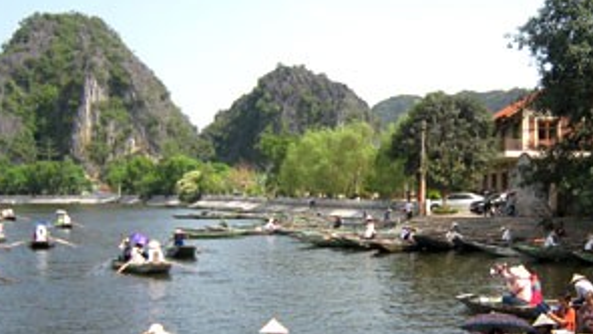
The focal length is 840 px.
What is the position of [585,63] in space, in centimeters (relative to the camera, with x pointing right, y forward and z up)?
(1176, 3338, 426)

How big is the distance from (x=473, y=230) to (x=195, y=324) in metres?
24.5

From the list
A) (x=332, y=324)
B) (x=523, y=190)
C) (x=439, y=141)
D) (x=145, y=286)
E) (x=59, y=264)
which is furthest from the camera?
(x=439, y=141)

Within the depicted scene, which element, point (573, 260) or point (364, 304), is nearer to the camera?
point (364, 304)

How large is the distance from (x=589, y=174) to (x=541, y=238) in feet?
24.0

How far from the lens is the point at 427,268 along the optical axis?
3452 cm

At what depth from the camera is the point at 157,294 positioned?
28726mm

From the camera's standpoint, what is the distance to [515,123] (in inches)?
2237

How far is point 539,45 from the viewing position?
36.3 metres

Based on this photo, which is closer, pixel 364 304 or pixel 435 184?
pixel 364 304

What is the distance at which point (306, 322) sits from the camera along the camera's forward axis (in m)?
23.1

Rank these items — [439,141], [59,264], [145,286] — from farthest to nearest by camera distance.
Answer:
[439,141] > [59,264] > [145,286]

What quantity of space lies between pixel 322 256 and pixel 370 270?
7.42 metres

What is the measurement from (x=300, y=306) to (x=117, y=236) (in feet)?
122

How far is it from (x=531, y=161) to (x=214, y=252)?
17209 mm

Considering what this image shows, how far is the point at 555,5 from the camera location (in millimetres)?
35300

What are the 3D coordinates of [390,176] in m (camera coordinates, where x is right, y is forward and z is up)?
(7.85, 69.54, -0.74)

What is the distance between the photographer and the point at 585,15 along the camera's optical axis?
3402cm

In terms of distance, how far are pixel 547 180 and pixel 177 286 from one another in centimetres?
1782

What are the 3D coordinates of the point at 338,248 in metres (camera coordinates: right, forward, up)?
(2.30, 45.74, -4.44)

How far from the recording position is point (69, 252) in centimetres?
4549

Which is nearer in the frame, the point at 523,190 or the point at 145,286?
the point at 145,286

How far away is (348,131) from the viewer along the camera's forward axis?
262 ft
